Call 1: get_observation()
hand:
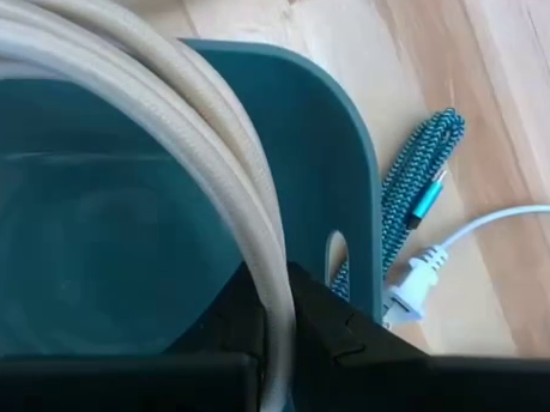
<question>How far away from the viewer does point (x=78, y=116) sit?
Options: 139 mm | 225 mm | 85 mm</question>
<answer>139 mm</answer>
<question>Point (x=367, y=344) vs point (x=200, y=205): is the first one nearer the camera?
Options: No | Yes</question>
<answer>Yes</answer>
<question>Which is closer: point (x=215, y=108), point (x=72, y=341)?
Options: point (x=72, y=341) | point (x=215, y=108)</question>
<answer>point (x=215, y=108)</answer>
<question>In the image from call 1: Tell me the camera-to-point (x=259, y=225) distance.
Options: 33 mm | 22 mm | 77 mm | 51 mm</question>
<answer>77 mm</answer>
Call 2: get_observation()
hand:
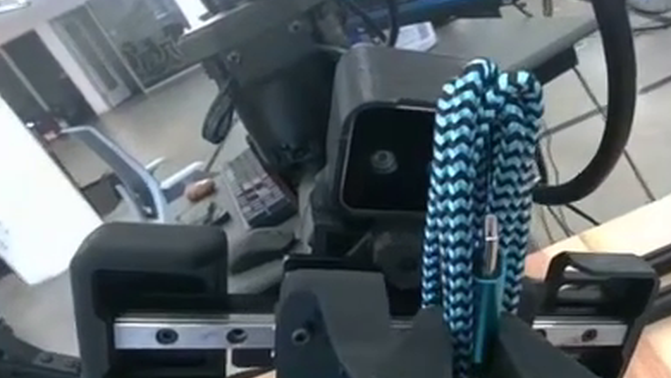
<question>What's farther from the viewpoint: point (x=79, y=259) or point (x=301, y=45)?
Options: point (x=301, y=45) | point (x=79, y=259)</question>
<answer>point (x=301, y=45)</answer>
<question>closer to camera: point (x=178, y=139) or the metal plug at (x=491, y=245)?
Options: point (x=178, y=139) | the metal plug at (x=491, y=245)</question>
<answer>the metal plug at (x=491, y=245)</answer>
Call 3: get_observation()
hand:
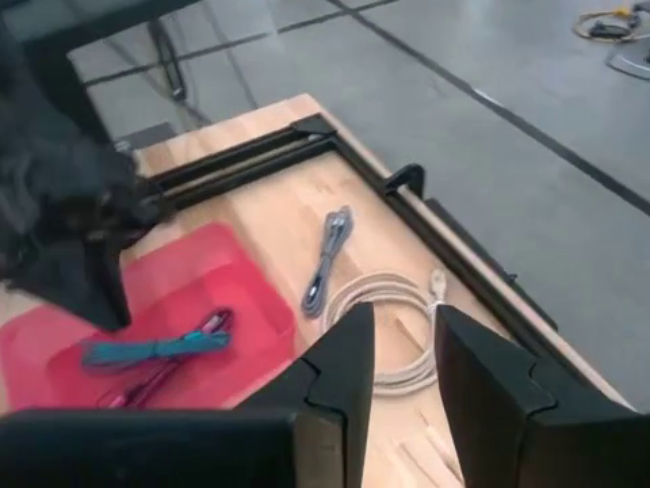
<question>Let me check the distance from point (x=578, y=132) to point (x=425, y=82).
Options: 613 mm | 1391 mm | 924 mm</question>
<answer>924 mm</answer>
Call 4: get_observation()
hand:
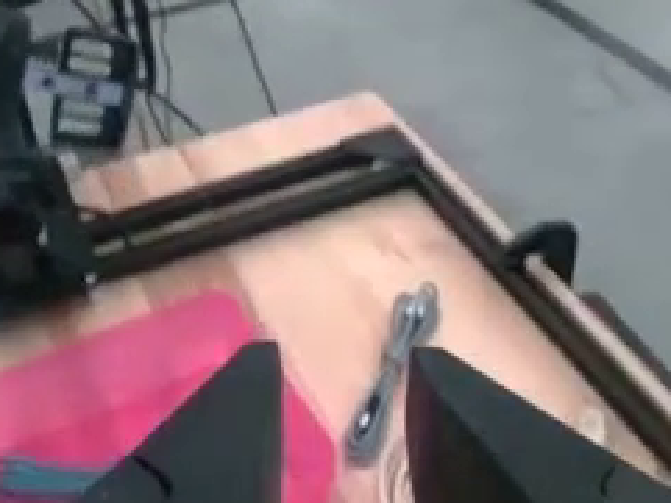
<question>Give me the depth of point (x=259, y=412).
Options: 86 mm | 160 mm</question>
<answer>86 mm</answer>
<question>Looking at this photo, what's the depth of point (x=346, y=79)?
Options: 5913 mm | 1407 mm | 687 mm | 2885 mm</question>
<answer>2885 mm</answer>
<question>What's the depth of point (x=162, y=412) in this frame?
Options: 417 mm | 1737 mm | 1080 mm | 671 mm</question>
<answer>671 mm</answer>
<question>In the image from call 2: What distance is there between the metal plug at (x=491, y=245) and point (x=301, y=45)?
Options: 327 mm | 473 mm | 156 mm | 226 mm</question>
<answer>156 mm</answer>
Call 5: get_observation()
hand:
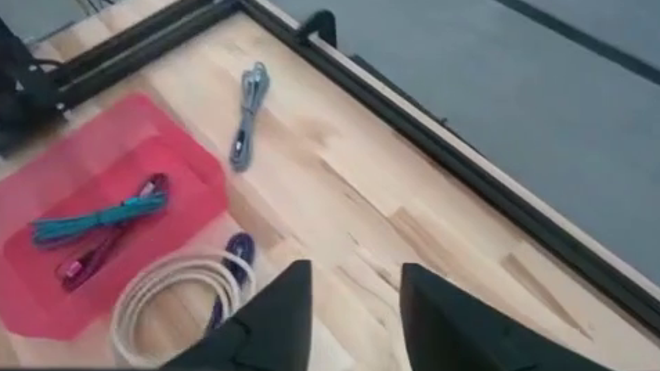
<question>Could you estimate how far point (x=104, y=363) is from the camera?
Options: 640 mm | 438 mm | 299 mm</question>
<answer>438 mm</answer>
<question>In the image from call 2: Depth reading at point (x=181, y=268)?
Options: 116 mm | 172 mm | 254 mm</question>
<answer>172 mm</answer>
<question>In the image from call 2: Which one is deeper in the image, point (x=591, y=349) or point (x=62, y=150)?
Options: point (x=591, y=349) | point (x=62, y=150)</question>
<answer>point (x=62, y=150)</answer>
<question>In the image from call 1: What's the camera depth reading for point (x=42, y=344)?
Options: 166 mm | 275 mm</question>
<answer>166 mm</answer>
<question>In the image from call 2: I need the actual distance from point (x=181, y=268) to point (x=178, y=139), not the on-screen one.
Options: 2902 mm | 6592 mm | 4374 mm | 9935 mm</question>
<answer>4374 mm</answer>
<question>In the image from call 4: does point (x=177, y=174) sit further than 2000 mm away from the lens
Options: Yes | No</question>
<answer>No</answer>
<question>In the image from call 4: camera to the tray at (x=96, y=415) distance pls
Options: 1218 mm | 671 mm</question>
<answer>671 mm</answer>
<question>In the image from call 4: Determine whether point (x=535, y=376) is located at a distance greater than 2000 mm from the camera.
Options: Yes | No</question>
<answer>No</answer>
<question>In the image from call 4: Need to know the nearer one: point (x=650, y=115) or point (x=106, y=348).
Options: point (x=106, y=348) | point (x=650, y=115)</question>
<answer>point (x=106, y=348)</answer>
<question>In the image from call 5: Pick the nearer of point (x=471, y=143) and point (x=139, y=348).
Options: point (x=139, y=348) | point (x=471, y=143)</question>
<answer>point (x=139, y=348)</answer>
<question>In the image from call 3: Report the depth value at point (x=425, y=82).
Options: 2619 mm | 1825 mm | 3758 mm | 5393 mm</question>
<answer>2619 mm</answer>
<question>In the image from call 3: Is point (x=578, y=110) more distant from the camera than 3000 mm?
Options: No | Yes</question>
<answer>No</answer>
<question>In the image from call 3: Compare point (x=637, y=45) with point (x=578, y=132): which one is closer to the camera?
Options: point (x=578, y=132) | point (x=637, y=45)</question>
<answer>point (x=578, y=132)</answer>
